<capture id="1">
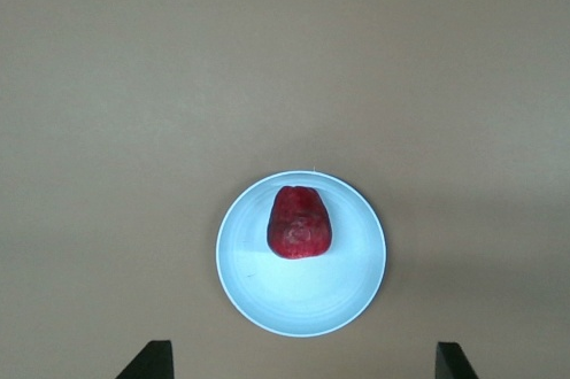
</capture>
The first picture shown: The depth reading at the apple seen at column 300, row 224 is 0.463 metres.
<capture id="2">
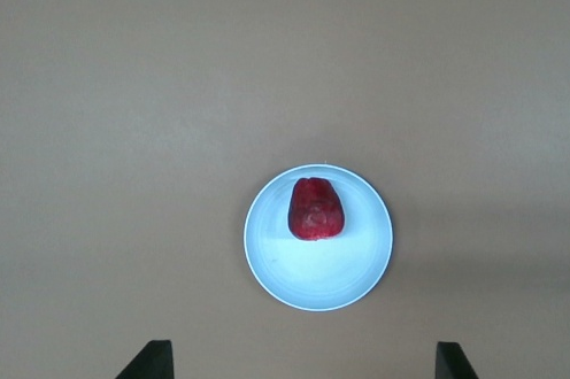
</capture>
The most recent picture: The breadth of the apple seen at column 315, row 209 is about 0.064 metres.
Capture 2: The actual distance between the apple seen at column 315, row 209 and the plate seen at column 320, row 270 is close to 0.125 metres.
